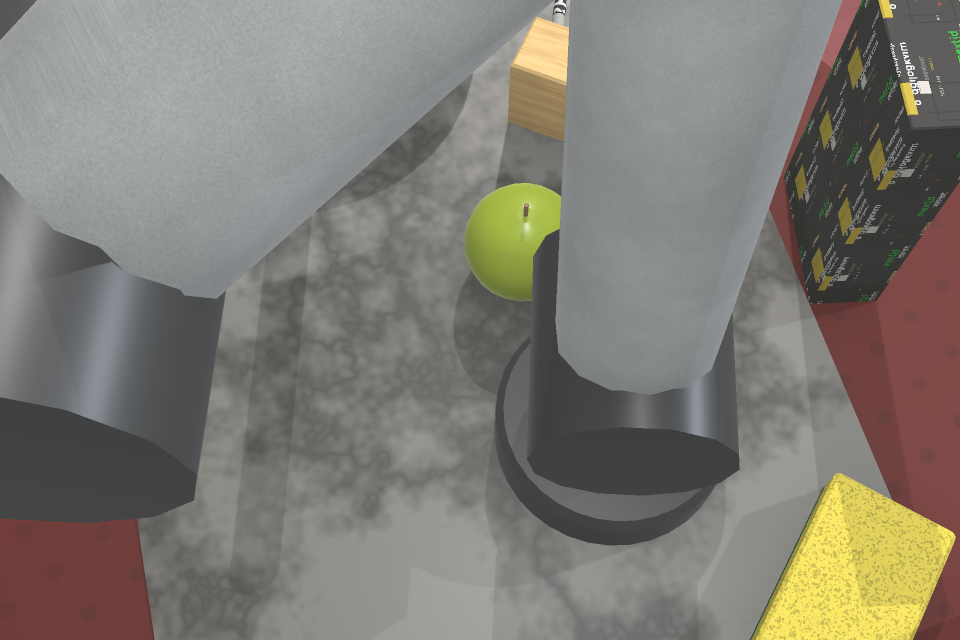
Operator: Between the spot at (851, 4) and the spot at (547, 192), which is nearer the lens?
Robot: The spot at (547, 192)
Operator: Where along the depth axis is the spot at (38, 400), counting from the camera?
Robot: 0.224 meters
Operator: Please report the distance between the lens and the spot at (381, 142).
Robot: 0.250 meters
